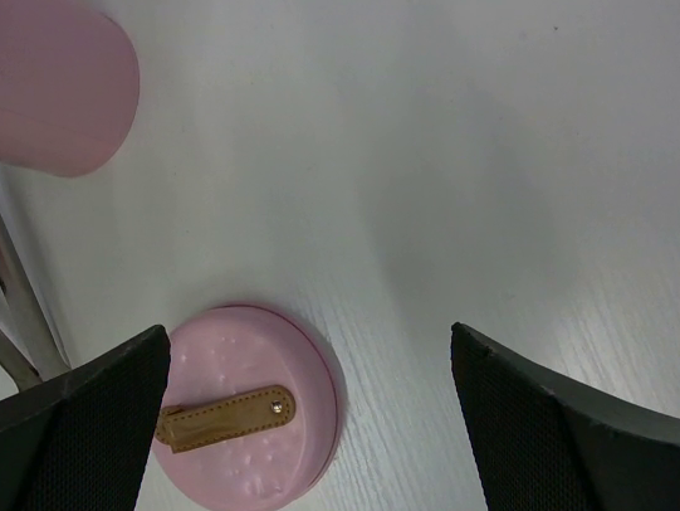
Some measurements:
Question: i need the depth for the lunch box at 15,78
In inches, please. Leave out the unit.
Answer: 8.6

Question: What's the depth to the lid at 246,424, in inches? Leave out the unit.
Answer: 9.1

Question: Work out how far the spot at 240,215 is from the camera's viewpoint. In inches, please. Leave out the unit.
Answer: 10.4

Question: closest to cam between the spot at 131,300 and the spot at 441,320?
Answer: spot at 441,320

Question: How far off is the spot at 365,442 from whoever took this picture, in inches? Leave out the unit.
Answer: 9.5

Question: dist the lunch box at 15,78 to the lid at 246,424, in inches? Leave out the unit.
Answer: 7.6

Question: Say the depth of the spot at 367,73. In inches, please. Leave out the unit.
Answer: 9.7

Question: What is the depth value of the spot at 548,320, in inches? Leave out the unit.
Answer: 8.5

